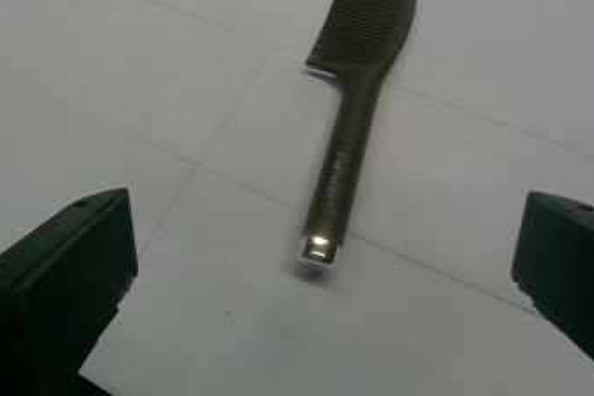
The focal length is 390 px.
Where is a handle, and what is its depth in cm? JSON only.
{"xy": [325, 229], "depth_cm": 17.0}
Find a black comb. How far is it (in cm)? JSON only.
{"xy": [369, 20], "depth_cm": 23.8}
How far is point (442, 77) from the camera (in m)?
0.226
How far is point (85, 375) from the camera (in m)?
0.167
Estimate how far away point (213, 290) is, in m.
0.180
